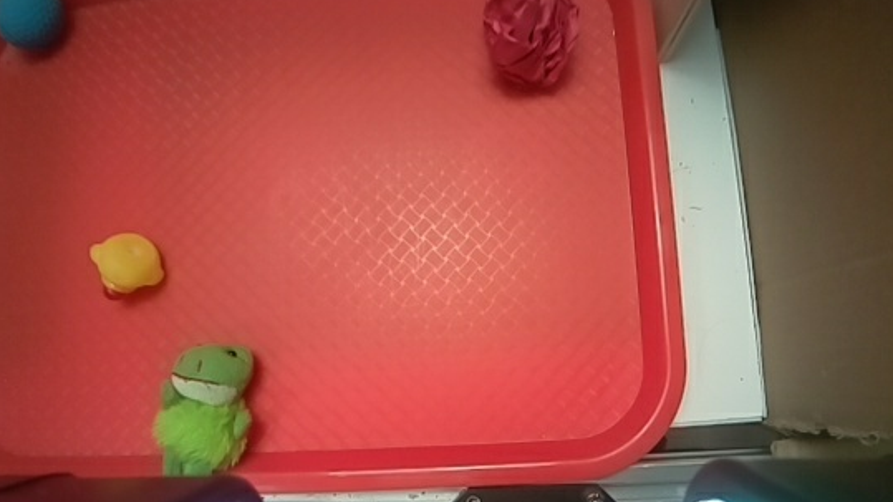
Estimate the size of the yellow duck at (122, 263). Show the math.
True size ≈ 3.5 cm
Edges: (98, 272), (160, 252)
Size in the image = √((160 − 98)² + (272 − 252)²) = 65 px
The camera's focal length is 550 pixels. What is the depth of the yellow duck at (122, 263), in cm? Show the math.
Distance from the camera = focal length × true size ÷ size in the image = 550 × 3.5 ÷ 65 = 29.6 cm
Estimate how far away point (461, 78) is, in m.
0.332
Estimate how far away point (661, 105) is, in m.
0.313
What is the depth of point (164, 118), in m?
0.330
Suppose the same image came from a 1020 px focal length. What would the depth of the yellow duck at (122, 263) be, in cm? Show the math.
Distance from the camera = focal length × true size ÷ size in the image = 1020 × 3.5 ÷ 65 = 54.9 cm
